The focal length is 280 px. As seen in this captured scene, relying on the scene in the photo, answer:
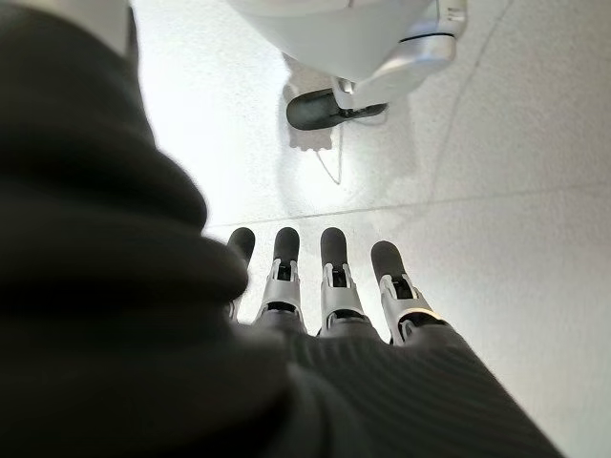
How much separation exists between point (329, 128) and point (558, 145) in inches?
15.77

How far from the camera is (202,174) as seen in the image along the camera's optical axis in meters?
0.597

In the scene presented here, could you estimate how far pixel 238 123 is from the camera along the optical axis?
21.98 inches

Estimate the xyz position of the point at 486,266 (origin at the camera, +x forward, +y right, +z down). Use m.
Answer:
(0.555, 0.403, 0.070)

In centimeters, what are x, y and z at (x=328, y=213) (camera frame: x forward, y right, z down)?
(57.2, 9.7, -3.6)

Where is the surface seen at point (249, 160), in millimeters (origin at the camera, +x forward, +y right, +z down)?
(572, -63, -142)

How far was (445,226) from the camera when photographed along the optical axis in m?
0.547

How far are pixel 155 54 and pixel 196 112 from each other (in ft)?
0.436

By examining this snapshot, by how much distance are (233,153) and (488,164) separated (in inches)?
18.76

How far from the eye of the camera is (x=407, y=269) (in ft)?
1.890

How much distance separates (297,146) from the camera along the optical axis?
0.551 m

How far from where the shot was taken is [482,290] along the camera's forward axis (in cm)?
56.7

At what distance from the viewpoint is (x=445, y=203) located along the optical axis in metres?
0.537

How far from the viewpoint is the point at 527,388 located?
1.976 feet

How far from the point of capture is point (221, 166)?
586 mm

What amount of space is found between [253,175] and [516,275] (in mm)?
554

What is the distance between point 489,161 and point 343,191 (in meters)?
0.262

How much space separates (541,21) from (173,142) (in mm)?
686
